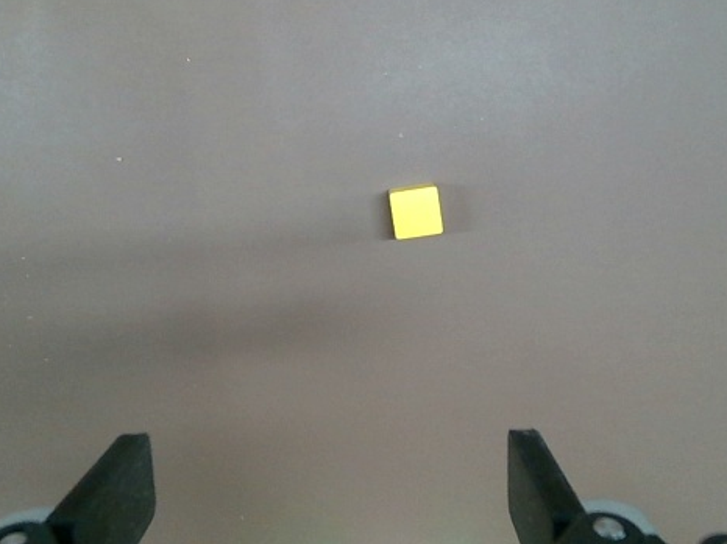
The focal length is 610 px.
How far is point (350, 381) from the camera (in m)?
0.704
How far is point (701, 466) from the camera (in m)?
0.709
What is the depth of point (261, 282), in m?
0.689
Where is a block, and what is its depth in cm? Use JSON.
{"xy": [417, 212], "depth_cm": 63.7}
